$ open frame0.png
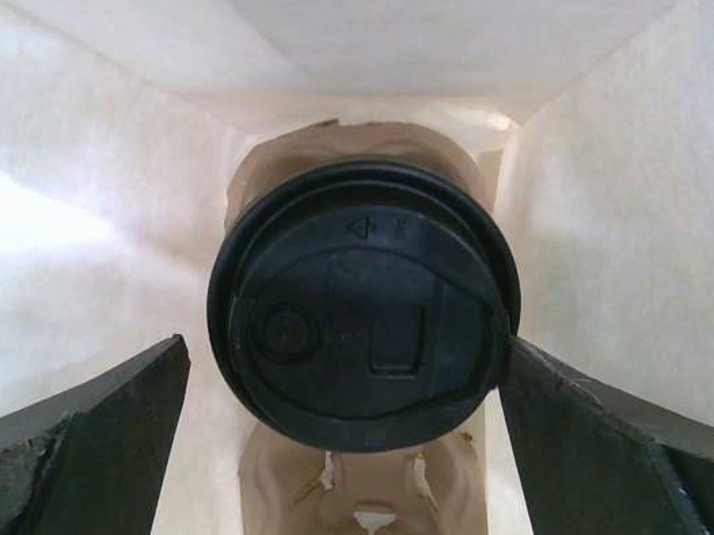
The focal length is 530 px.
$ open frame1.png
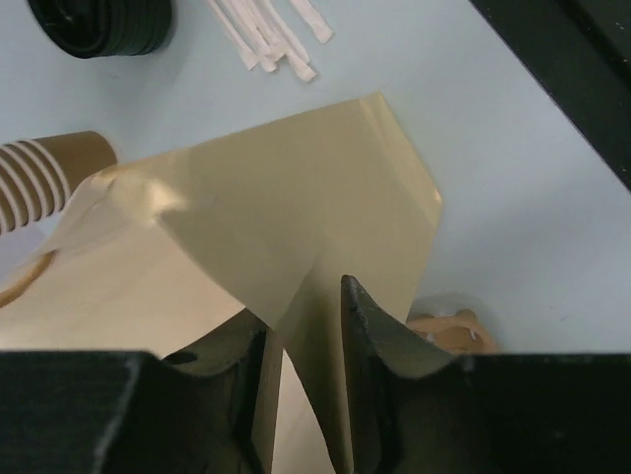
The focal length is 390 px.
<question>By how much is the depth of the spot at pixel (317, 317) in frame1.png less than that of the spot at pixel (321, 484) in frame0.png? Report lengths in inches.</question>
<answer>5.1</answer>
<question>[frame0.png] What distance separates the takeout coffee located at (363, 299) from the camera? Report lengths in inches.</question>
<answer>5.1</answer>
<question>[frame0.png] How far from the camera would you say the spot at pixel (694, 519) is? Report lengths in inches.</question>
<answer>2.6</answer>
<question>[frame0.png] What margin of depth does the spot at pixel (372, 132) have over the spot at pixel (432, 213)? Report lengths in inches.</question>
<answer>4.2</answer>
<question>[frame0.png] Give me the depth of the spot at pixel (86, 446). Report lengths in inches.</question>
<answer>3.6</answer>
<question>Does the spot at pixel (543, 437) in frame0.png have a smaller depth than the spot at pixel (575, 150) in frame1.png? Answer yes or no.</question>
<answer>yes</answer>
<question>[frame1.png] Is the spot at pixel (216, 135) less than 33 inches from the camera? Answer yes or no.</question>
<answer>yes</answer>
